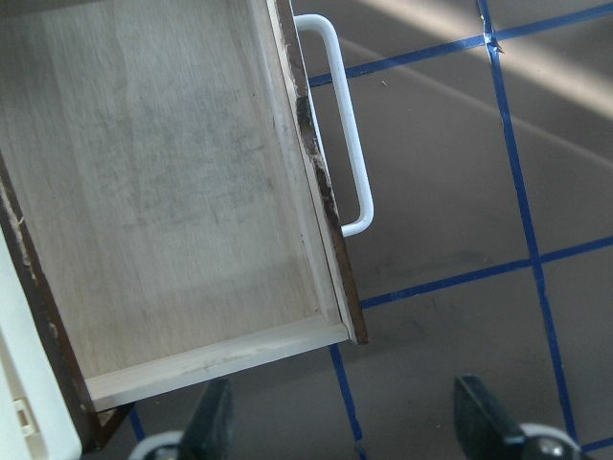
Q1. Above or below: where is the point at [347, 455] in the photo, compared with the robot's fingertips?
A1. below

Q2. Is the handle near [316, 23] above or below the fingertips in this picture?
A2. above

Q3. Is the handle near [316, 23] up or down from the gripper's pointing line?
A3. up

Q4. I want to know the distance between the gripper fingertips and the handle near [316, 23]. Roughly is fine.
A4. 0.26 meters

